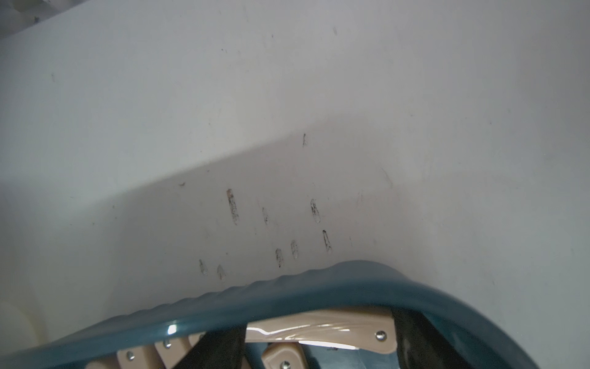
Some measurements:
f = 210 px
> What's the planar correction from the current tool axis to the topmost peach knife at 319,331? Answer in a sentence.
To aim the arm at the topmost peach knife at 319,331, jog it 4 millimeters to the right and 21 millimeters down.
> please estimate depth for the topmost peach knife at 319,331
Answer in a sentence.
The distance between the camera and the topmost peach knife at 319,331 comes out to 106 millimeters.
